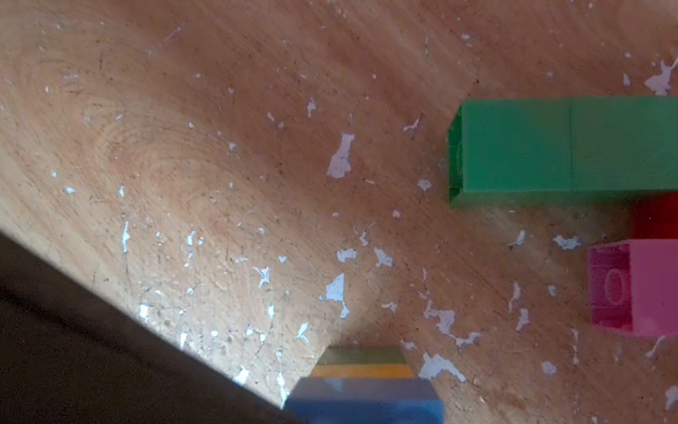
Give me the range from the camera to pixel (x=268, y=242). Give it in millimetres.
198mm.
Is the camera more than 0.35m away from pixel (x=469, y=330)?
Nope.
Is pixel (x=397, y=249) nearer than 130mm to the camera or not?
Nope.
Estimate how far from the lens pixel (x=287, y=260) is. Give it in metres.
0.196m.
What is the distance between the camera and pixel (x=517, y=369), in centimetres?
18.6cm.
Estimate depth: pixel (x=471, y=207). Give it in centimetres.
19.7cm.
